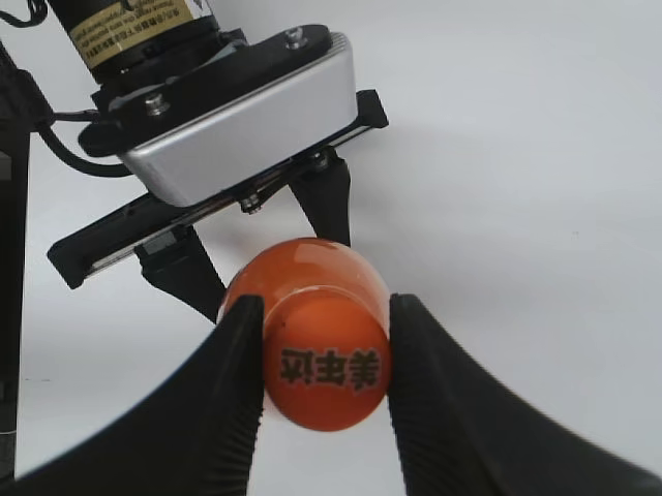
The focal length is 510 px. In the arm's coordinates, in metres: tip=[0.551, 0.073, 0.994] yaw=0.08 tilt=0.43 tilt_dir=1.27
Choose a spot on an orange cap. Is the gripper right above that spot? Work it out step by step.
Orange cap: pixel (328, 364)
Going straight down, the gripper lands at: (328, 335)
Offset right in the image ≈ -0.002 m
Offset up in the image ≈ -0.003 m
Image right, in the arm's axes = (cos(yaw), sin(yaw)) = (cos(0.08), sin(0.08)) = (0.997, 0.080)
Image up, in the arm's axes = (-sin(yaw), cos(yaw)) = (-0.080, 0.997)
Move = offset right × image right + offset up × image up = -0.002 × (0.997, 0.080) + (-0.003) × (-0.080, 0.997) = (-0.002, -0.003) m
Goal = tip + move = (0.551, 0.073) + (-0.002, -0.003) = (0.549, 0.070) m
Length of the move = √((-0.002)² + (-0.003)²) = 0.004 m
Lined up (within 0.02 m)? 0.004 < 0.02, so yes
